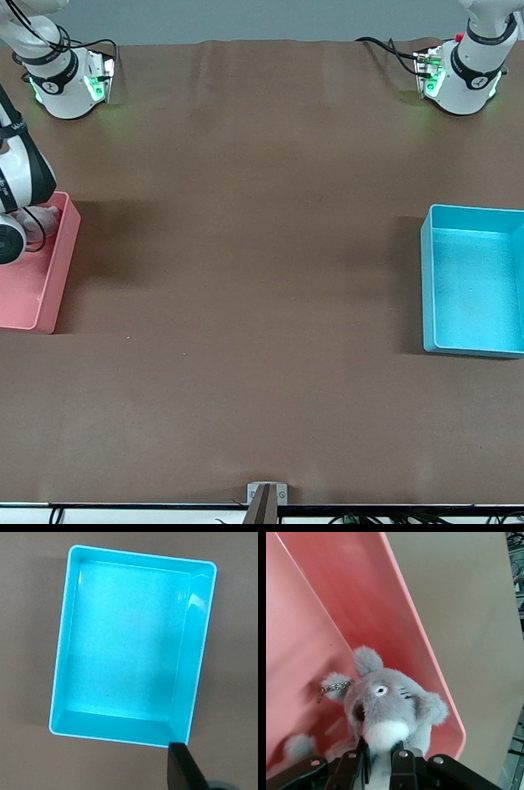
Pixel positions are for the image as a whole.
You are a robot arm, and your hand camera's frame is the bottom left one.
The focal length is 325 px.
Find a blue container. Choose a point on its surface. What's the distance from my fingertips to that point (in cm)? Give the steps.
Where the fingertips would meet: at (72, 760), depth ≈ 16.4 cm
Blue container: at (132, 644), depth ≈ 63.8 cm
Ahead = object depth − fingertip depth = 63.8 − 16.4 = 47.4 cm
Right of the fingertips ≈ 8.8 cm
Down from the fingertips ≈ -5.0 cm
Straight-line distance = √(ahead² + right² + down²) = √(47.4² + 8.8² + (-5.0)²) = 48.5 cm
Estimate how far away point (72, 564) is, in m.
0.544
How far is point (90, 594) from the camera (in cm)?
62.7
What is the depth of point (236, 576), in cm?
62.2
